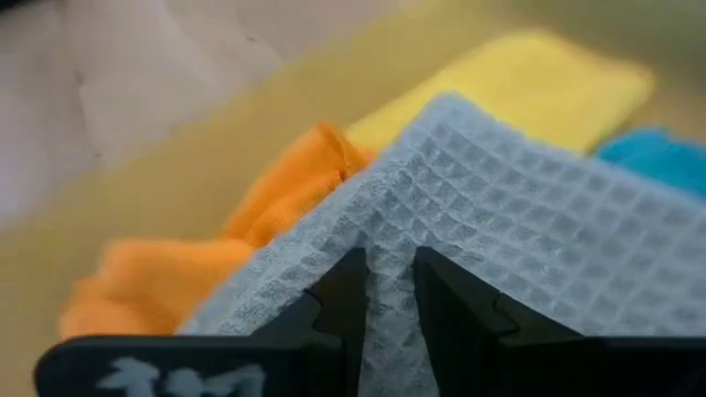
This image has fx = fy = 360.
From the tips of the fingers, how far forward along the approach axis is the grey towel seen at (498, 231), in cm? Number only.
1
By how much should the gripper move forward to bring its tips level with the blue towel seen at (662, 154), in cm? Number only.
4
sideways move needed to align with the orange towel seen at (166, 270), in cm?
left: 8
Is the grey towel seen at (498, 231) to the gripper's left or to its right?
right
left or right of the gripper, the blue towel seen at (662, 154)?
right
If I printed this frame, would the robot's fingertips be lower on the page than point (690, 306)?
no
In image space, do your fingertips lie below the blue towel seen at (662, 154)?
yes
